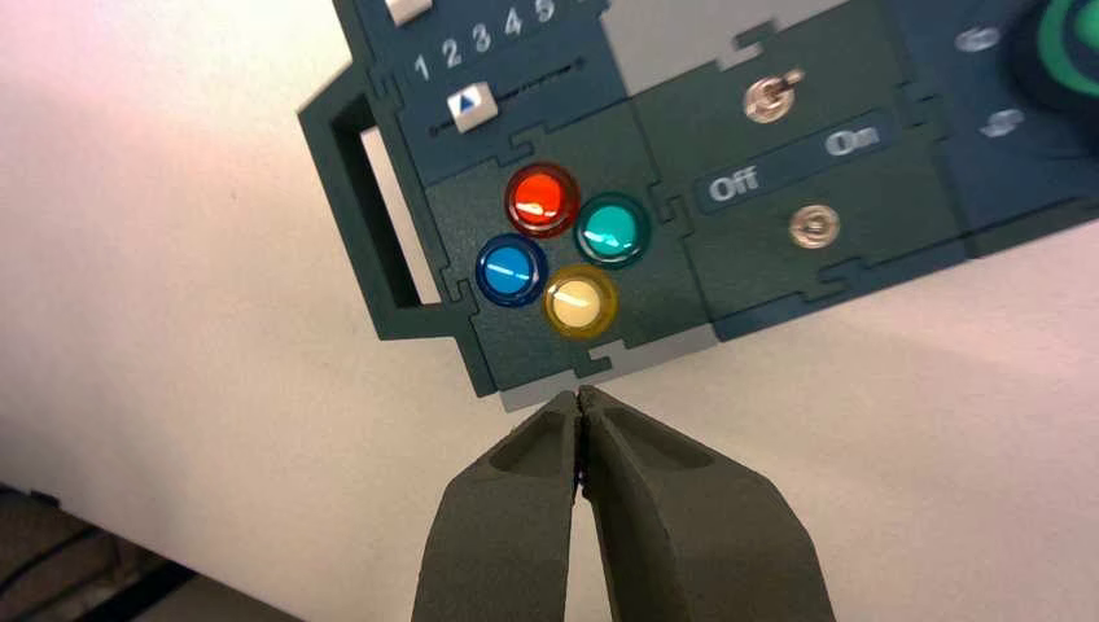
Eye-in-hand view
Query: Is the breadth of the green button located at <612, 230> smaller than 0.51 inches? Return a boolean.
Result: False
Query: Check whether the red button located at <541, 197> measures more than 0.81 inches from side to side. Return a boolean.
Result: True
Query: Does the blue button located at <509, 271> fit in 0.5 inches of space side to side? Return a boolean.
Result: False
